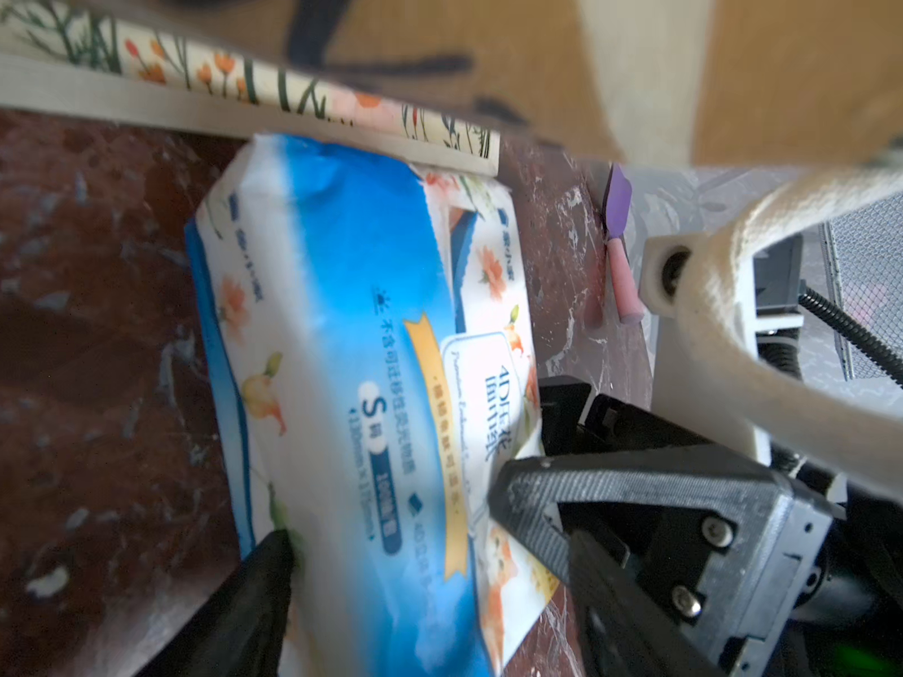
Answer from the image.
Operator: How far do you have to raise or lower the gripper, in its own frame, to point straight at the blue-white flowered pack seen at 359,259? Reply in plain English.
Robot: Shift 0.065 metres up.
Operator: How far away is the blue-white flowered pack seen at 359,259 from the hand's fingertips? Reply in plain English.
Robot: Around 0.069 metres, I'd say.
